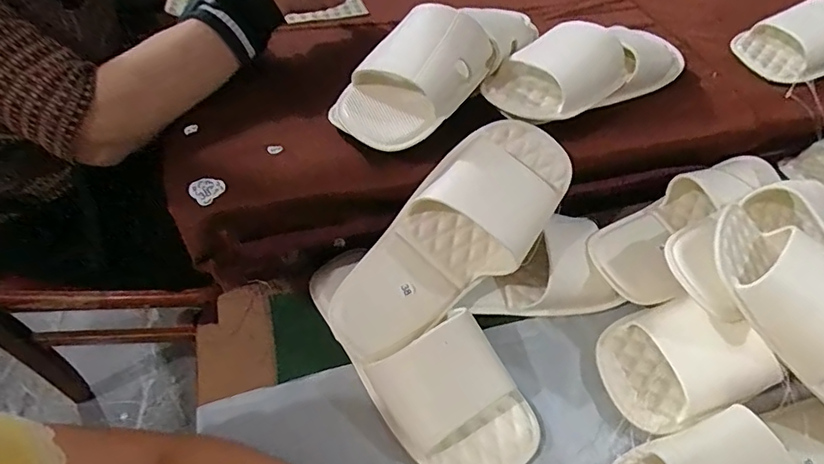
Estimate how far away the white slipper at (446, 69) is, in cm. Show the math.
Edges: (365, 145), (512, 10)
Actual size across the view ≈ 19.3 cm
Size in the image = √((512 − 365)² + (145 − 10)²) = 200 px
Focal length ≈ 500 px
Distance = focal length × actual size ÷ size in the image = 500 × 19.3 ÷ 200 = 48.2 cm
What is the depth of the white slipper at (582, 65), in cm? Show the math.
Edges: (482, 96), (664, 39)
Actual size across the view ≈ 19.3 cm
Size in the image = √((664 − 482)² + (96 − 39)²) = 191 px
Distance = focal length × actual size ÷ size in the image = 500 × 19.3 ÷ 191 = 50.5 cm
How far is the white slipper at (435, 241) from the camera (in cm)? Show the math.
Edges: (545, 132), (361, 360)
Actual size across the view ≈ 25.9 cm
Size in the image = √((545 − 361)² + (360 − 132)²) = 293 px
Distance = focal length × actual size ÷ size in the image = 500 × 25.9 ÷ 293 = 44.2 cm
